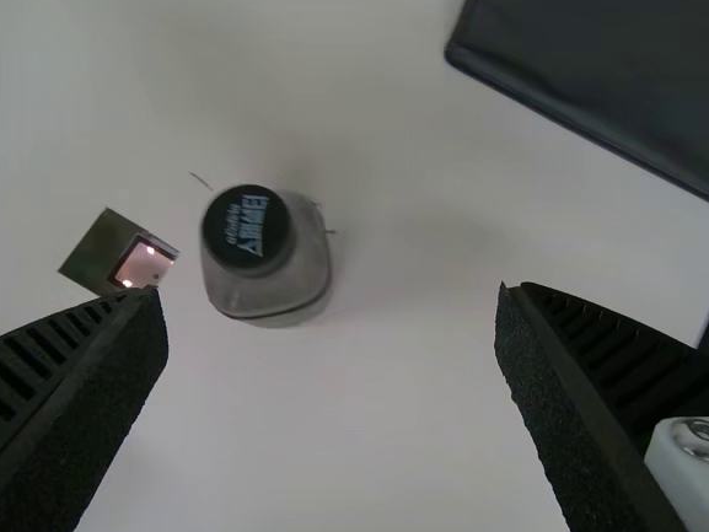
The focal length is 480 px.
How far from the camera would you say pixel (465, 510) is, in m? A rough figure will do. 0.34 m or so.
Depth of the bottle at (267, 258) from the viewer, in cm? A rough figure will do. 20 cm from the camera.
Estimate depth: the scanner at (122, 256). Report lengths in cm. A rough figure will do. I'd estimate 37 cm.
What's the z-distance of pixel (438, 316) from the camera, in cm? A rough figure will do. Maybe 36 cm.
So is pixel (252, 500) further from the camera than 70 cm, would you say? No.
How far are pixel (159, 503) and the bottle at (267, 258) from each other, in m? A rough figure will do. About 0.23 m apart.
